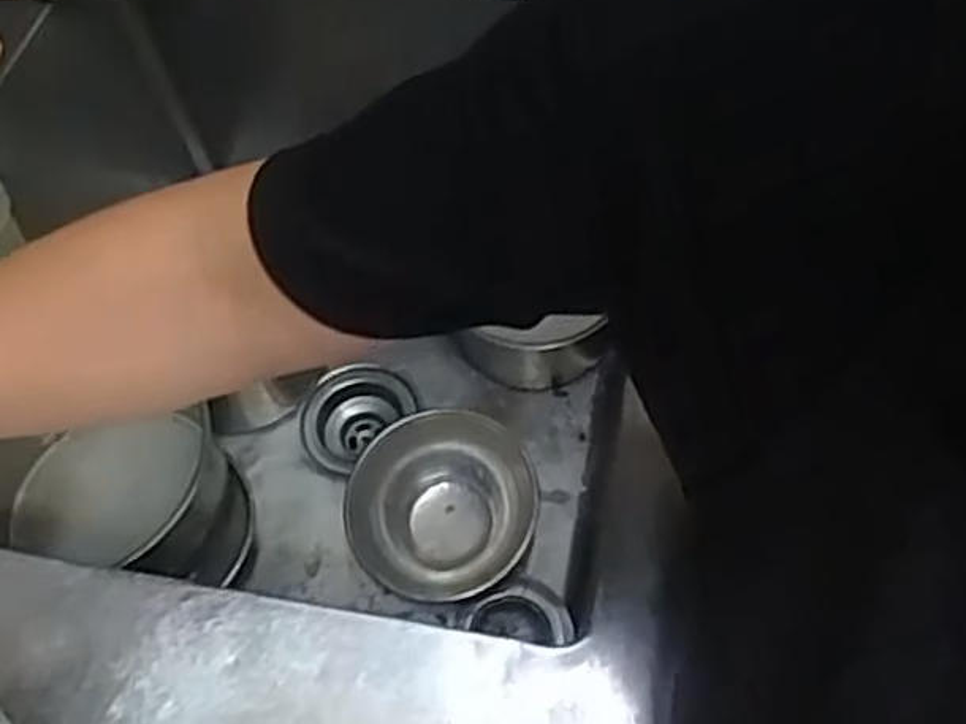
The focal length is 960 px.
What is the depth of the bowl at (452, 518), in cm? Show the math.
Edges: (343, 506), (538, 506)
Actual size ~ 17.9 cm
Size in pixels = 538 - 343 = 195 px
Distance = focal length * actual size / size in pixels = 960 * 17.9 / 195 = 88.1 cm
